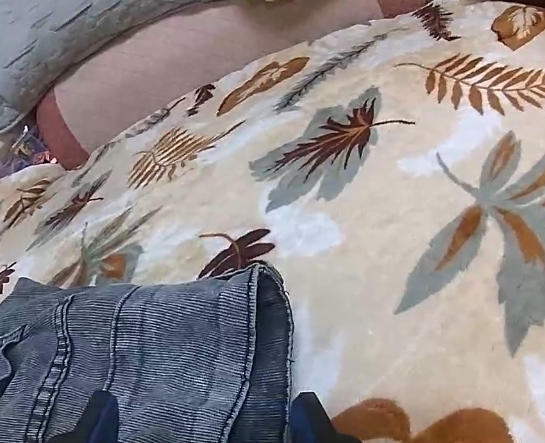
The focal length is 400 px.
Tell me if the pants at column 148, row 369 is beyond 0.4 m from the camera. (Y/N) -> N
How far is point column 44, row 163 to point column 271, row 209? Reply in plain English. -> The distance separating point column 44, row 163 and point column 271, row 209 is roughly 0.683 m.
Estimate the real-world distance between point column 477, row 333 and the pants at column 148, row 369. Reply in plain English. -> A straight line from point column 477, row 333 to the pants at column 148, row 369 would be 0.158 m long.
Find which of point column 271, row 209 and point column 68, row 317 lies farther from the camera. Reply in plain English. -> Given point column 271, row 209 and point column 68, row 317, the farther one from the lens is point column 271, row 209.
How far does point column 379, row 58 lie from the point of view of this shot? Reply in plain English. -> The camera sees point column 379, row 58 at a depth of 0.448 m.
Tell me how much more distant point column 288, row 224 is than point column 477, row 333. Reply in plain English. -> The depth of point column 288, row 224 exceeds that of point column 477, row 333 by 0.126 m.
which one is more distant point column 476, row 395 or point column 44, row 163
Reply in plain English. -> When point column 476, row 395 and point column 44, row 163 are compared by camera distance, the farther is point column 44, row 163.
